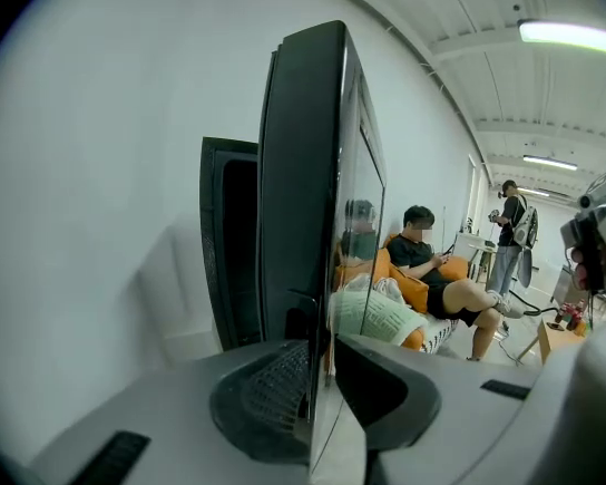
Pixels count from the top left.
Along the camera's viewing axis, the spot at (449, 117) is 1.513 m out.
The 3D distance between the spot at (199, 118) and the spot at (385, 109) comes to 1.218 m.
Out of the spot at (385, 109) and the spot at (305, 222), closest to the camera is the spot at (305, 222).
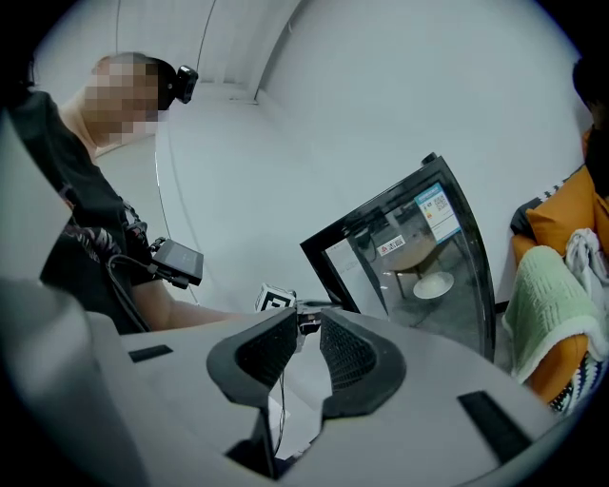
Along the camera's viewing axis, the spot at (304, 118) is 0.963 m out.
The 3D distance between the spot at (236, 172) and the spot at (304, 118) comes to 0.730 m.
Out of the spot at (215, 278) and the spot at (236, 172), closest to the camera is the spot at (215, 278).
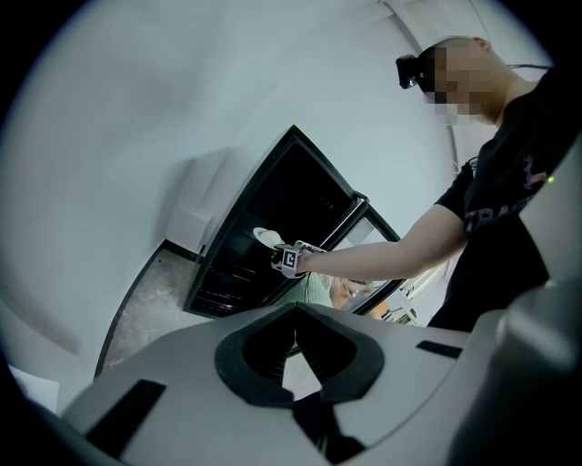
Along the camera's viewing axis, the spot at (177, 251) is 0.812 m out.
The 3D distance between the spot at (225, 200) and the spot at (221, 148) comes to 0.311 m.
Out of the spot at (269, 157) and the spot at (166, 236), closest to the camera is the spot at (269, 157).
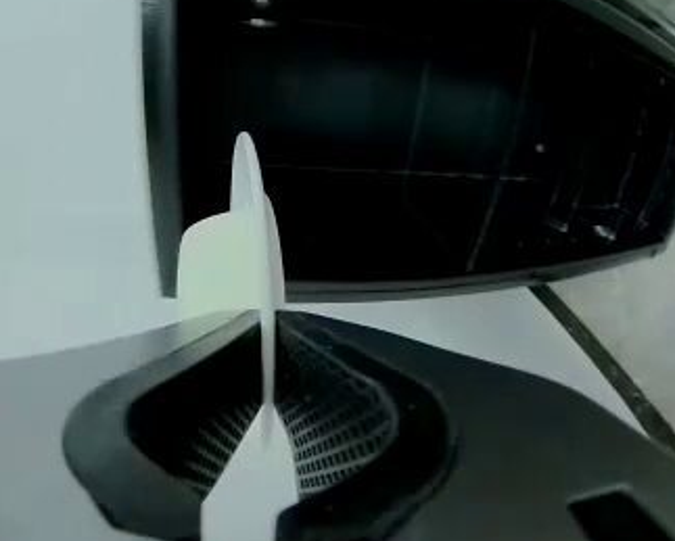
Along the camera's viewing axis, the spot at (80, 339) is 0.596 m out.
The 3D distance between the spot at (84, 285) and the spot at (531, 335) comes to 1.233 m.
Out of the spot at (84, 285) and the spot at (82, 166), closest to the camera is the spot at (82, 166).
